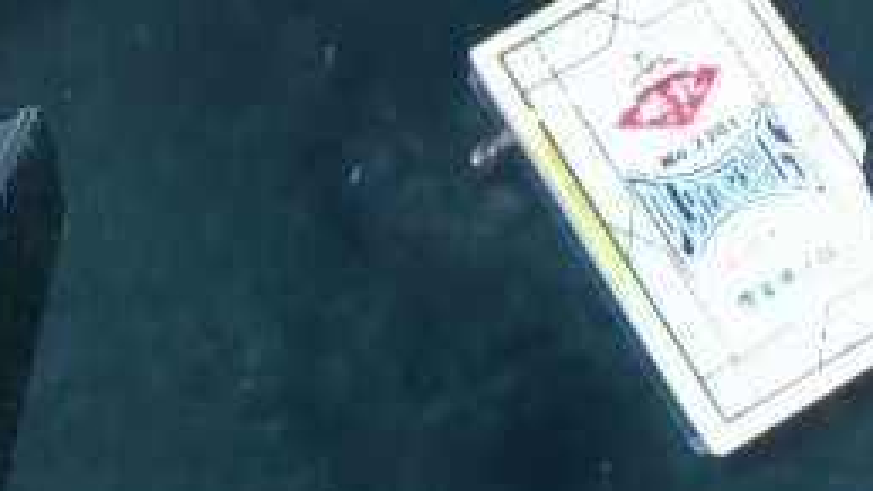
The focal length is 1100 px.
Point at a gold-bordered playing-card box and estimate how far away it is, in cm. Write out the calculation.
Position in the image: (654, 89)
Opposite edges: (589, 258), (841, 106)
Size in pixels = sqrt((841 - 589)^2 + (258 - 106)^2) = 294 px
Real size: about 6.2 cm
Distance = focal length * real size / size in pixels = 1100 * 6.2 / 294 = 23.2 cm
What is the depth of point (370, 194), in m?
0.25
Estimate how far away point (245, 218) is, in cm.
24.7
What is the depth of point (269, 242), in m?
0.24
